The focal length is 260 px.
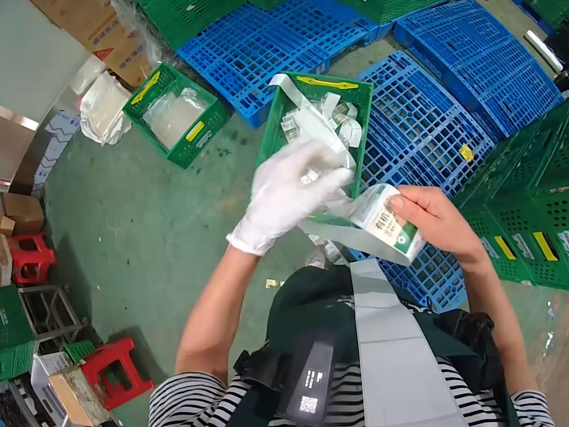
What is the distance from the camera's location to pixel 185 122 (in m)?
1.430

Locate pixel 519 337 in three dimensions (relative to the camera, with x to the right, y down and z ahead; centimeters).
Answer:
(30.8, 16.4, 21.4)

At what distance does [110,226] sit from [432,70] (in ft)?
7.018

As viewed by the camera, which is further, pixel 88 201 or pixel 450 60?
pixel 88 201

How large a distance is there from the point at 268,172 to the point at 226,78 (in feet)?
3.984

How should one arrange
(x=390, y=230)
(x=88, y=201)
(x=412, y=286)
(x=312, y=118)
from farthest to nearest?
(x=88, y=201), (x=312, y=118), (x=412, y=286), (x=390, y=230)

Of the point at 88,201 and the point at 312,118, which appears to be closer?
the point at 312,118

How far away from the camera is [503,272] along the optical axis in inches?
28.45

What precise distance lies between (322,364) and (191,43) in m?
1.717

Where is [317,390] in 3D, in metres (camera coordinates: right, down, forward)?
(0.018, 0.117, 0.145)

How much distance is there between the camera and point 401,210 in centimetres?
26.4

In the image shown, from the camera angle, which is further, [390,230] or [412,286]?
[412,286]

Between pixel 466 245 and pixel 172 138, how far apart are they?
1.509 meters

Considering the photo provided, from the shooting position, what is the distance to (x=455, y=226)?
0.805ft

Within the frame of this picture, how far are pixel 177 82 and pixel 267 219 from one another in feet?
5.049

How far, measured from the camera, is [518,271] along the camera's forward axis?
24.82 inches

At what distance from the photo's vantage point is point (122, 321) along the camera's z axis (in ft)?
4.270

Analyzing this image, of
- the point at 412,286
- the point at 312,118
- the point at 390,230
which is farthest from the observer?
the point at 312,118

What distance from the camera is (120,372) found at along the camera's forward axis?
4.085 feet

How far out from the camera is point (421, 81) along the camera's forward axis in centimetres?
107.3

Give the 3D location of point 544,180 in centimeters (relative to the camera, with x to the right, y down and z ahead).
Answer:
(58.6, -9.0, 37.3)

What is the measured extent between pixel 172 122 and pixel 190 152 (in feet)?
1.029

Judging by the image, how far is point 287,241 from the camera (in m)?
1.226
